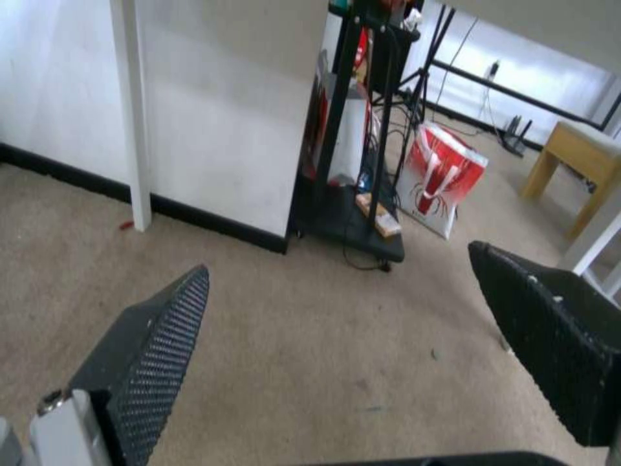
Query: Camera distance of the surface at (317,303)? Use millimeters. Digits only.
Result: 943
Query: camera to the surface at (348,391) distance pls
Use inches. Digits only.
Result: 30.9
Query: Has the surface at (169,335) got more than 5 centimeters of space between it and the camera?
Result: yes
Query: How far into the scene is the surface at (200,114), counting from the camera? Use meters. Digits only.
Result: 0.858
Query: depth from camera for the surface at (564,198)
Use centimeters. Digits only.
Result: 223.9
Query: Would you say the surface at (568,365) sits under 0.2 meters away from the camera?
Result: yes
